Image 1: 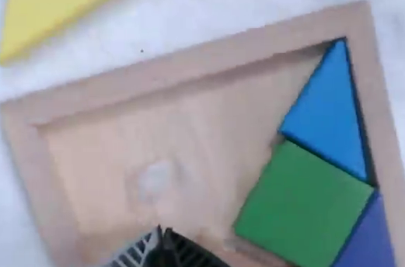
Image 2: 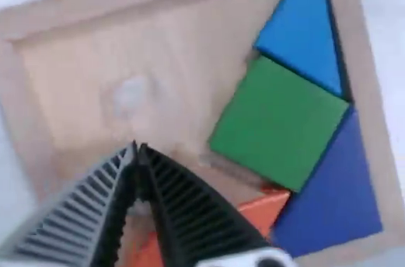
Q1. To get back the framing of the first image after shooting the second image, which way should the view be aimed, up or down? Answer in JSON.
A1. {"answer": "up"}

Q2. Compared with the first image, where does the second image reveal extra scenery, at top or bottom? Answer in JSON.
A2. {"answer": "bottom"}

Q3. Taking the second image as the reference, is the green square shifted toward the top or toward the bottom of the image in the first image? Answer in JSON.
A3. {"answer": "toward the bottom"}

